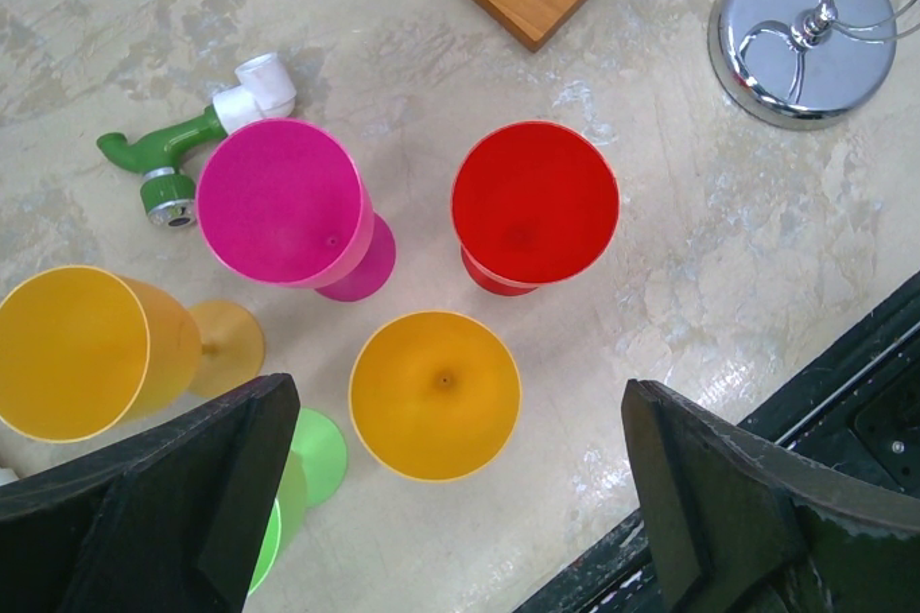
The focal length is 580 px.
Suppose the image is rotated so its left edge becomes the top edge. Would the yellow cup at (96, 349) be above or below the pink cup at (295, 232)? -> Above
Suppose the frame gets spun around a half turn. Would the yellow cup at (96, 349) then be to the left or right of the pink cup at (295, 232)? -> Right
